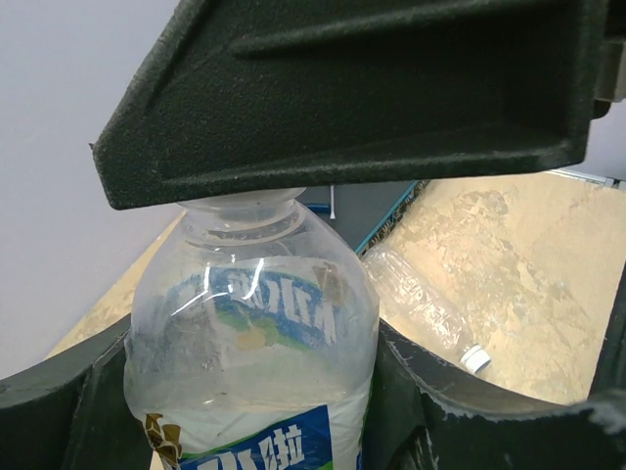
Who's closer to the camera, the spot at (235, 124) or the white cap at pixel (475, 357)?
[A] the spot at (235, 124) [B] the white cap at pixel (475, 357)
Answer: [A] the spot at (235, 124)
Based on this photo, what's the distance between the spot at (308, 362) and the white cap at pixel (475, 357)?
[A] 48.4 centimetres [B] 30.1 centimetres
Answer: [A] 48.4 centimetres
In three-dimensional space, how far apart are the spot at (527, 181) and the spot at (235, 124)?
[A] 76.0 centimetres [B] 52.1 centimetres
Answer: [A] 76.0 centimetres
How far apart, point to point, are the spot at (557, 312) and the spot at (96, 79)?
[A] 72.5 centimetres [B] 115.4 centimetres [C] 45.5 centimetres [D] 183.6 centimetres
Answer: [A] 72.5 centimetres
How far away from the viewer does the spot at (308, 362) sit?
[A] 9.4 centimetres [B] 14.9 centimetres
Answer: [A] 9.4 centimetres
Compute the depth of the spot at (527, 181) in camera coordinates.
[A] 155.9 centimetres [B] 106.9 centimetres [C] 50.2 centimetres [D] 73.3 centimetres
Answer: [D] 73.3 centimetres
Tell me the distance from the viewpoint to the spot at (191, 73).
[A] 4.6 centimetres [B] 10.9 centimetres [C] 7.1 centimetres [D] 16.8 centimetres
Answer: [C] 7.1 centimetres
